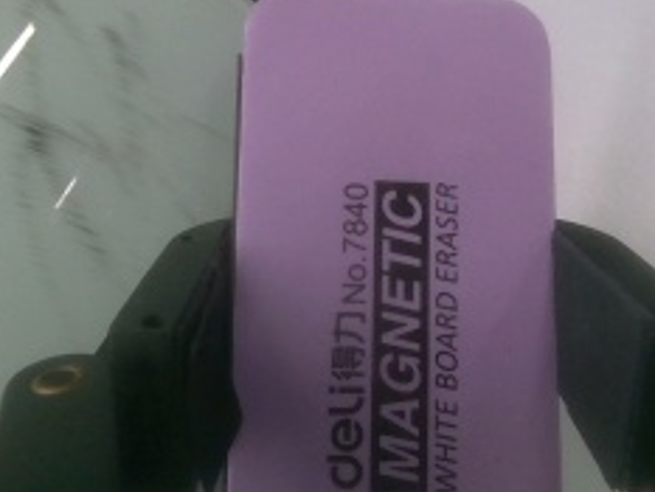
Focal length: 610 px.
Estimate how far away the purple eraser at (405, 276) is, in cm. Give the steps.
True size: about 4.3 cm
Opposite edges: (237, 276), (549, 276)
Size in the image = 549 - 237 = 312 px
Depth = focal length * true size / size in the image = 610 * 4.3 / 312 = 8.4 cm
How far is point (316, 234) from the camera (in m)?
0.082
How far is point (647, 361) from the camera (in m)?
0.064
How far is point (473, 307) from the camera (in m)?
0.083
